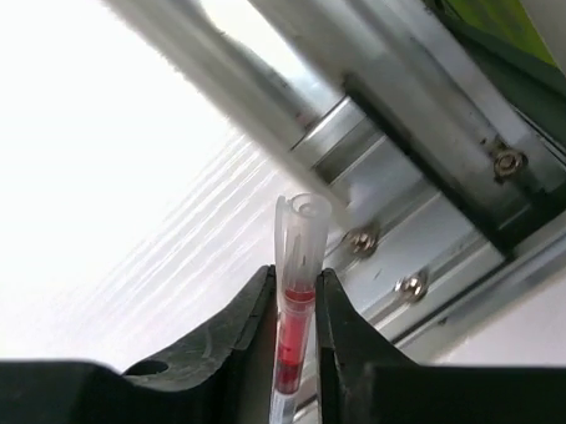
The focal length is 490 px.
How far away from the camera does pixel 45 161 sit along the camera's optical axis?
0.160 metres

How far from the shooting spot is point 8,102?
0.500 feet

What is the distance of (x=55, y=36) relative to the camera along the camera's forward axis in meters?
0.142

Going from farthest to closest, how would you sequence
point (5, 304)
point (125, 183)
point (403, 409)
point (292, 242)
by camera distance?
point (5, 304) > point (125, 183) > point (292, 242) > point (403, 409)

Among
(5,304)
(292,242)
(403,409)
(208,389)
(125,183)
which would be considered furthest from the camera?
(5,304)

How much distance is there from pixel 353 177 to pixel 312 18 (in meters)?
0.059

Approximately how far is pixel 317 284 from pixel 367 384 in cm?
9.9

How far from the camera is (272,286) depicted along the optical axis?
0.129 meters

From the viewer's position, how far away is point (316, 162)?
16.7cm

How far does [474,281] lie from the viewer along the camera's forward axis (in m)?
0.182

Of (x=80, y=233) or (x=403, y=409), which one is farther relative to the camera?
(x=80, y=233)

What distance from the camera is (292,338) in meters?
0.146

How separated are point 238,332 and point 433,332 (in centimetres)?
11.6

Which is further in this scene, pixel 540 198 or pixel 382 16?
pixel 540 198

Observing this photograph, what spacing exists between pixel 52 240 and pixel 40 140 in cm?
3.6

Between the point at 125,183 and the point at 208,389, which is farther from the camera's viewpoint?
the point at 125,183

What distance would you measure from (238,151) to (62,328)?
0.104 m

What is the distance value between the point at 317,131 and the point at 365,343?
0.300 feet

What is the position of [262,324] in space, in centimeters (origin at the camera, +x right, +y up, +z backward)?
(-0.4, -2.4, -10.3)

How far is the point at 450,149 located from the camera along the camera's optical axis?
190 mm

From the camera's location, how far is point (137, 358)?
19.6 cm

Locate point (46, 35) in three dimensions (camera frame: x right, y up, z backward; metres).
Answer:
(-0.066, 0.050, -0.142)

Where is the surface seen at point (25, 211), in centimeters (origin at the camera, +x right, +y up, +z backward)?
(-8.6, 0.0, -17.0)
